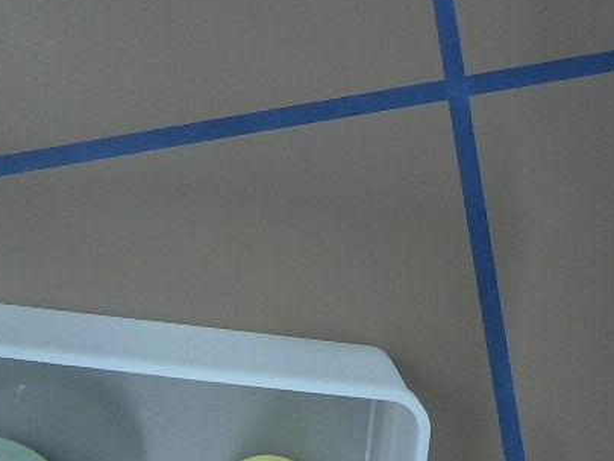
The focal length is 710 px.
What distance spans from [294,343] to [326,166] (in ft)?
0.289

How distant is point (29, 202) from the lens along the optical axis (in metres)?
0.363

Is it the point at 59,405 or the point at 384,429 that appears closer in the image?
the point at 384,429

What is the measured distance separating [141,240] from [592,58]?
0.239m

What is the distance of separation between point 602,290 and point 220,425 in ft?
0.663

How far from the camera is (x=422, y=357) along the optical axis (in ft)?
1.150

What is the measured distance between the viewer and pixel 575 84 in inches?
13.23

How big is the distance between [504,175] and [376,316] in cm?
9.4

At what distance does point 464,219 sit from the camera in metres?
0.345

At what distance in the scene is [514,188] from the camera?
0.342 meters

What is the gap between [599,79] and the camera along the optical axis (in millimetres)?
335

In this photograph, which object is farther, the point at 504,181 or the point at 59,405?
the point at 59,405

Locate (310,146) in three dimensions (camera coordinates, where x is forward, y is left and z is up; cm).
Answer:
(34.9, -0.2, 4.2)

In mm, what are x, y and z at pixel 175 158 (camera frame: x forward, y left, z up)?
(355, 66, 36)

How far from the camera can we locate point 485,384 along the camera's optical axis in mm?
349

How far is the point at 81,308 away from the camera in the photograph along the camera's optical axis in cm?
36.4

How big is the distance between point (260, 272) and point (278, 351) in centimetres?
5.5

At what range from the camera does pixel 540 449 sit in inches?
13.72

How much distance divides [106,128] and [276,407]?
0.163m

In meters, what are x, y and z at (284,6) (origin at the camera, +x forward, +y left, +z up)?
(0.346, 0.011, 0.110)
